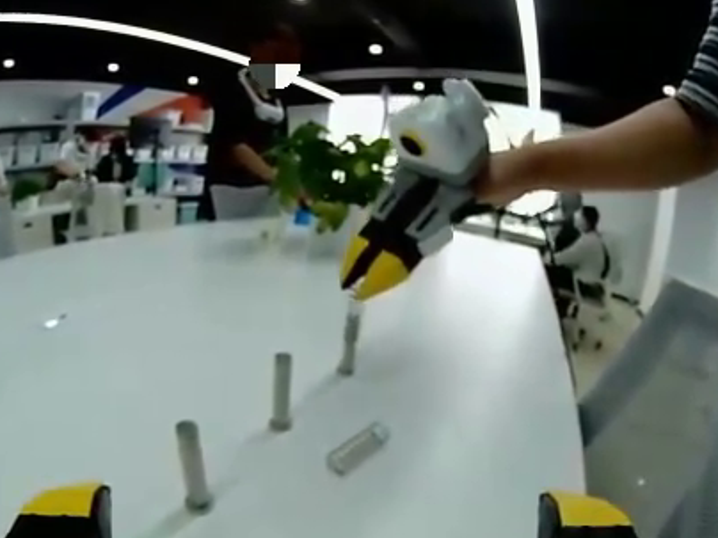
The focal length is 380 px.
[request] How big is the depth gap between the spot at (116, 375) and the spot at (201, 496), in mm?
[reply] About 117 mm.
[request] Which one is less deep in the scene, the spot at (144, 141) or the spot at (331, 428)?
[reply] The spot at (331, 428).
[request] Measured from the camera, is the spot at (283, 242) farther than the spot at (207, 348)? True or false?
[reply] True.
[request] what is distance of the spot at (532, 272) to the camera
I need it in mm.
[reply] About 1060 mm.
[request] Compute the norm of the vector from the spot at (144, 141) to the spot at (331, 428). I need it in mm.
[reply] About 4229 mm.
